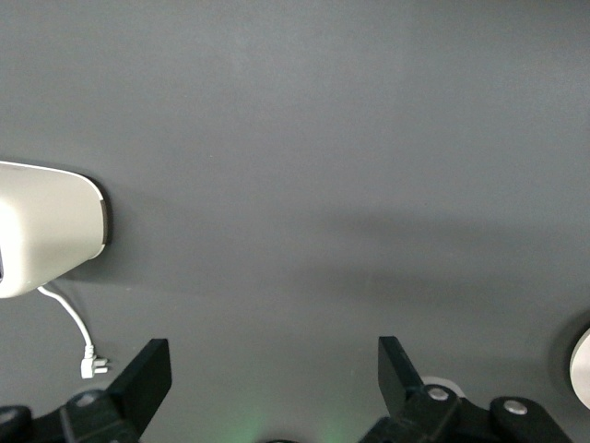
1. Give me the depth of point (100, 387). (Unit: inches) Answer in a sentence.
Point (100, 387) is at a depth of 25.2 inches.
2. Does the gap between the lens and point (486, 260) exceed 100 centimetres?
no
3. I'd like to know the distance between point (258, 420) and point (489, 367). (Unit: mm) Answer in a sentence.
The direct distance between point (258, 420) and point (489, 367) works out to 397 millimetres.
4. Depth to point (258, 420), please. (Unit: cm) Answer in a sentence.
From the lens, point (258, 420) is about 62.8 centimetres away.
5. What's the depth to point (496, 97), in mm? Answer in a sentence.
Seen from the camera, point (496, 97) lies at a depth of 446 millimetres.
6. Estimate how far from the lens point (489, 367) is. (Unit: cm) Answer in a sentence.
The distance from the camera to point (489, 367) is 55.7 centimetres.
